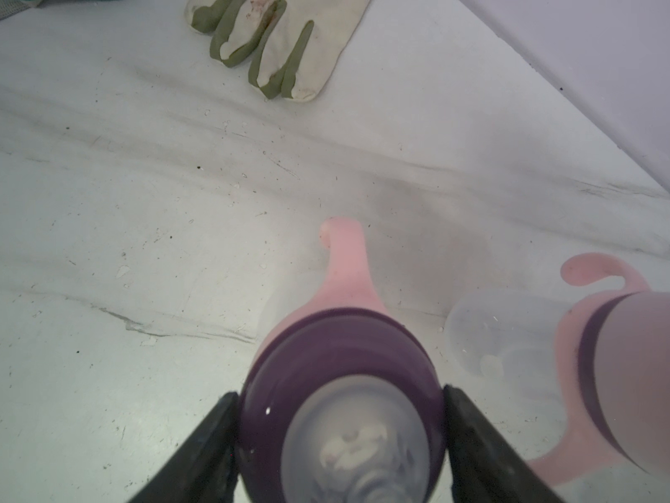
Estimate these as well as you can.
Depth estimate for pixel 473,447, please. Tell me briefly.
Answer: Looking through the camera, pixel 473,447 is about 6.7 cm away.
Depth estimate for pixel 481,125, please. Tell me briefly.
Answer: Looking through the camera, pixel 481,125 is about 28.3 cm away.
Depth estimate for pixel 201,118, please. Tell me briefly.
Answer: Looking through the camera, pixel 201,118 is about 25.1 cm away.
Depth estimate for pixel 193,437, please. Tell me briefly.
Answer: Looking through the camera, pixel 193,437 is about 6.8 cm away.
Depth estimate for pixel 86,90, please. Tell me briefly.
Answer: Looking through the camera, pixel 86,90 is about 24.3 cm away.
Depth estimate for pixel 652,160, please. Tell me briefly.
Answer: Looking through the camera, pixel 652,160 is about 31.0 cm away.
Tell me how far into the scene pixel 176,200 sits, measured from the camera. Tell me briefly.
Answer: The camera is separated from pixel 176,200 by 23.7 cm.
